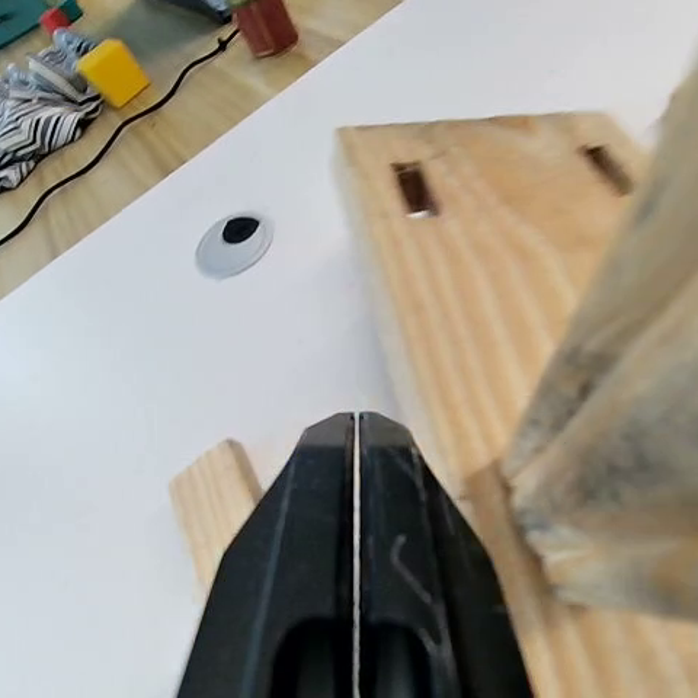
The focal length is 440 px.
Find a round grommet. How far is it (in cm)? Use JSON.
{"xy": [233, 246], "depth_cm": 29.8}
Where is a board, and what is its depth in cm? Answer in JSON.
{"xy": [484, 218], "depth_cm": 17.2}
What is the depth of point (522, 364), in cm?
13.3
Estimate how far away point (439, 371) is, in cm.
13.4
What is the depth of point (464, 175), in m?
0.183
